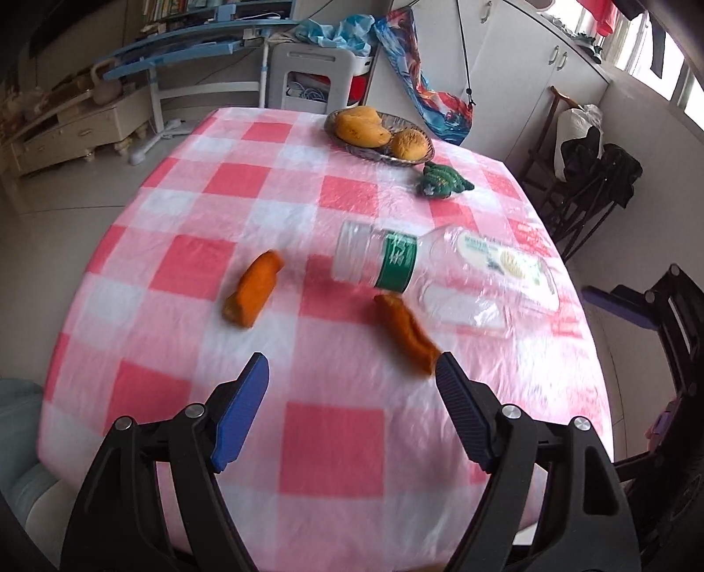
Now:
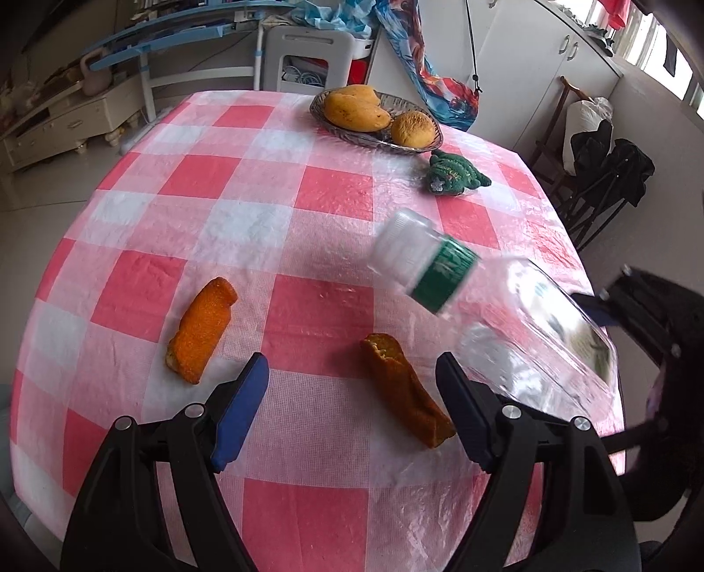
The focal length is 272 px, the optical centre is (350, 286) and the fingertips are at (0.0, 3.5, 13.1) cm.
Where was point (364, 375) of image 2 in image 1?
[377, 322]
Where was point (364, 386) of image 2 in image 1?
[377, 330]
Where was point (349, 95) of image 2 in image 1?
[356, 116]
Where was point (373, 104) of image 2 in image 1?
[376, 124]
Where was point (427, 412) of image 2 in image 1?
[426, 347]
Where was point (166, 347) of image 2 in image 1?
[224, 303]
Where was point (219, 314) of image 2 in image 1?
[269, 277]
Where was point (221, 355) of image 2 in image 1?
[269, 307]
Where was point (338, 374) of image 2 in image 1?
[358, 321]
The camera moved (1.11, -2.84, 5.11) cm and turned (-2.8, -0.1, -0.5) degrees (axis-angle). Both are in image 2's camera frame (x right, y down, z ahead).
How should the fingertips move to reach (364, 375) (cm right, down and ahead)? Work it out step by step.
Match in image 1: (377, 322)
Lens distortion: small
Corrected for the turn = (377, 322) rotated by (2.8, 0.1, 0.5) degrees = (377, 309)
Shift in y = 309 - 375 = -66 px
Pixels from centre = 309 - 286 = 23 px
Depth = (focal length * move down - pixels from centre * move ahead) / shift = (272 * (-2.84) - 23 * 5.11) / (-66) = (-772.48 - 117.53) / (-66) = -890.01 / (-66) = 13.5 cm
Right of the camera ~ 0.7 cm
Down from the camera ~ 4.6 cm
Offset = (right, down, depth) - fingertips = (0.7, 4.6, 13.5) - (0.0, 3.5, 13.1) = (0.7, 1.1, 0.4) cm
Would the fingertips close on that exact spot? maybe
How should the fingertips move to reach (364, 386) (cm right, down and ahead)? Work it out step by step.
Match in image 1: (377, 330)
Lens distortion: small
Corrected for the turn = (377, 330) rotated by (2.8, 0.1, 0.5) degrees = (377, 317)
Shift in y = 317 - 386 = -69 px
Pixels from centre = 317 - 286 = 31 px
Depth = (focal length * move down - pixels from centre * move ahead) / shift = (272 * (-2.84) - 31 * 5.11) / (-69) = (-772.48 - 158.41) / (-69) = -930.89 / (-69) = 13.5 cm
Right of the camera ~ 0.7 cm
Down from the camera ~ 5.3 cm
Offset = (right, down, depth) - fingertips = (0.7, 5.3, 13.5) - (0.0, 3.5, 13.1) = (0.7, 1.8, 0.4) cm
Would the fingertips close on that exact spot? no
